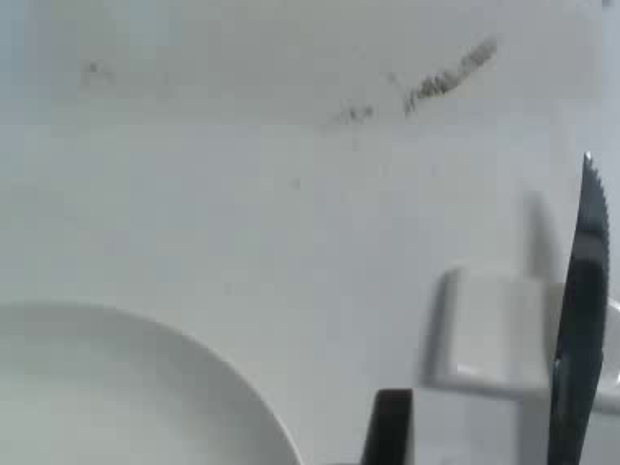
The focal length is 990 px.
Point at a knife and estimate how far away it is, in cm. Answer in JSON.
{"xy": [576, 339], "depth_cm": 33.9}
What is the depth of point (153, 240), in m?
0.34
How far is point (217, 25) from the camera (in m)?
0.36
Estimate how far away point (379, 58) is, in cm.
36.6
